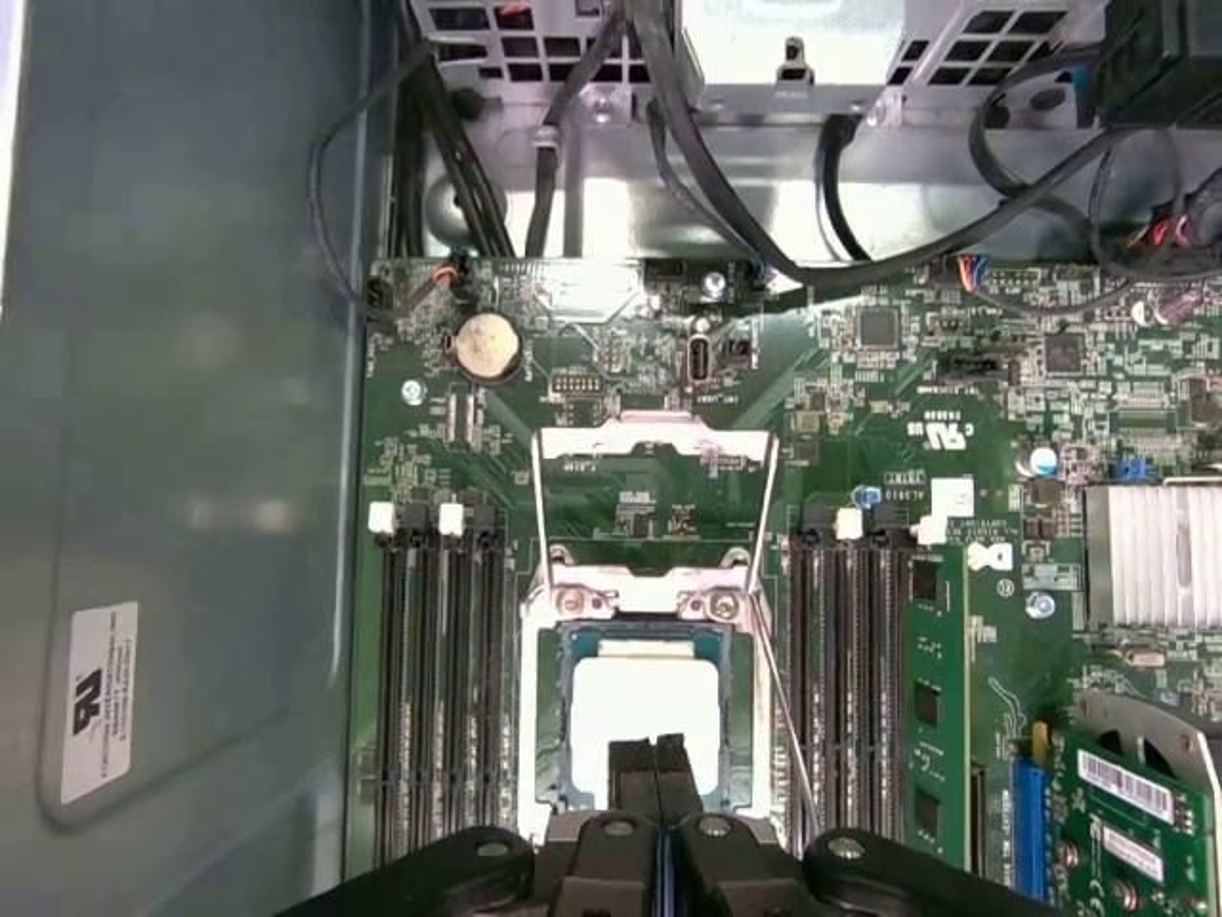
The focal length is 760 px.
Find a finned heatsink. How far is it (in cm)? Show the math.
Position in the image: (1150, 554)
Opposite edges: (1154, 486), (1154, 625)
Size in the image = 625 - 486 = 139 px
Real size ≈ 4.1 cm
Depth = focal length * real size / size in the image = 760 * 4.1 / 139 = 22.4 cm
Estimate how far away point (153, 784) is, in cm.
14.0
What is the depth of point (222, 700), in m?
0.16
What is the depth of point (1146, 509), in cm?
22.4
